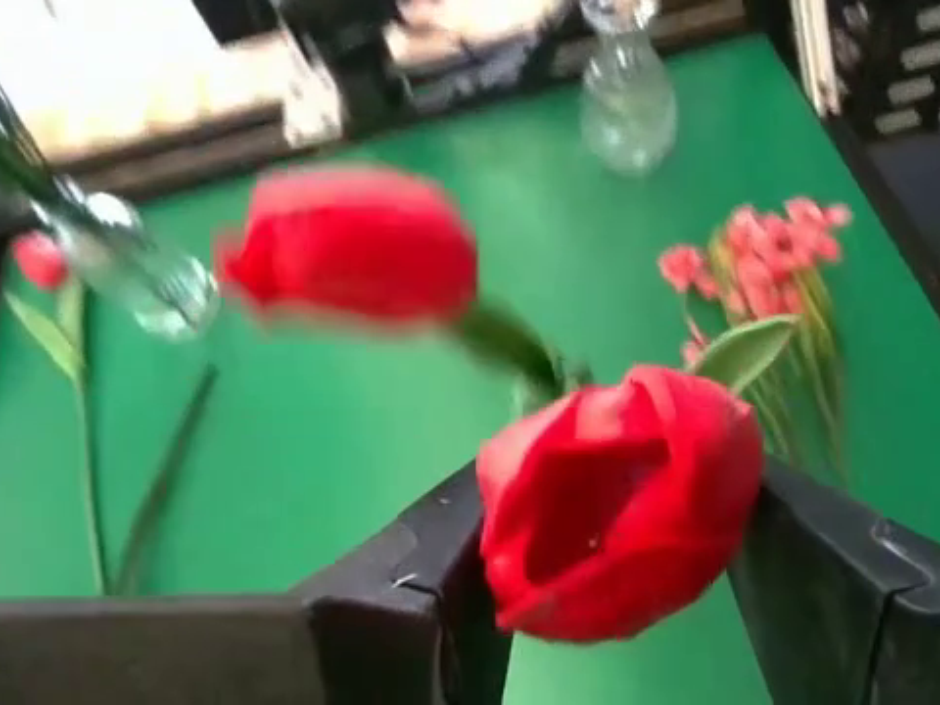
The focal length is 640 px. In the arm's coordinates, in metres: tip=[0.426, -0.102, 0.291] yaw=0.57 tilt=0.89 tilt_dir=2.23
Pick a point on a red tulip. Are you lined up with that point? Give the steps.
Red tulip: pixel (617, 498)
Spot straight below the gripper: (642, 653)
Gap right in the picture ≈ 0.001 m
Gap up in the picture ≈ -0.017 m (as if seen from straight overhead; perspective puts the point's pixel above the landing spot)
Picture right, in the arm's axes = (cos(yaw), sin(yaw)) = (cos(0.57), sin(0.57)) = (0.842, 0.540)
Picture up, in the arm's axes = (-sin(yaw), cos(yaw)) = (-0.540, 0.842)
Move = gap right × picture right + gap up × picture up = 0.001 × (0.842, 0.540) + (-0.017) × (-0.540, 0.842) = (0.010, -0.014) m
Target = tip + move = (0.426, -0.102) + (0.010, -0.014) = (0.436, -0.116) m
Distance to move = √(0.010² + (-0.014)²) = 0.017 m
Lined up (within 0.02 m)? 0.017 < 0.02, so yes
